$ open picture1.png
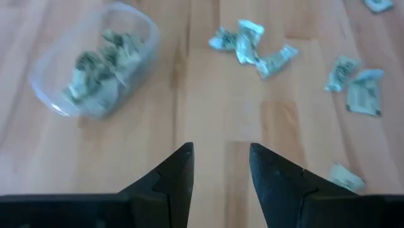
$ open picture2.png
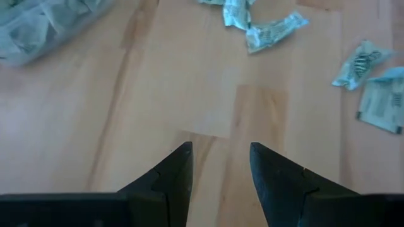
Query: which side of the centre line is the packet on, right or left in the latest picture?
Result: Right.
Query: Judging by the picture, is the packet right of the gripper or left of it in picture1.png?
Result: Right.
